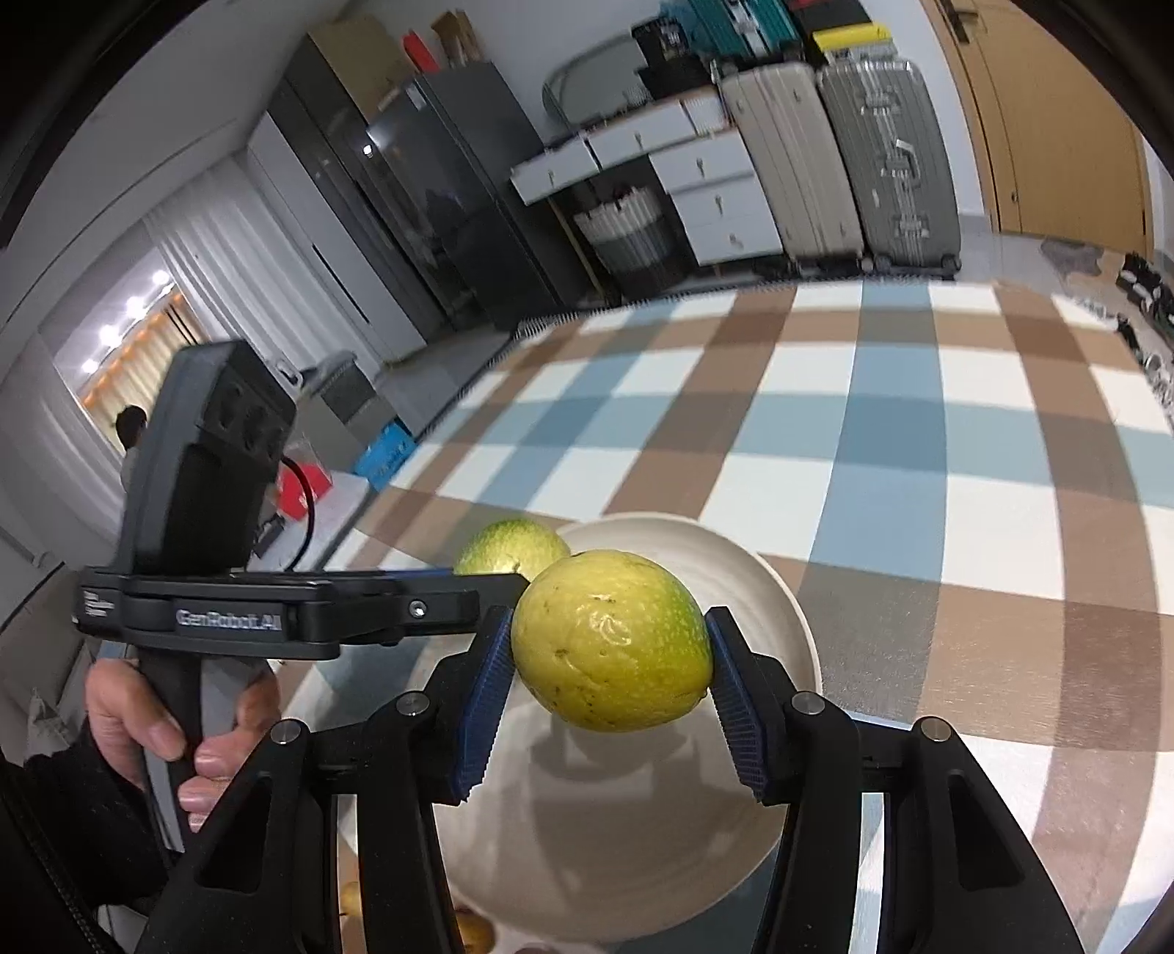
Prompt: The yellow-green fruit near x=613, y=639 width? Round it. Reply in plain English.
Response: Close to 5cm.

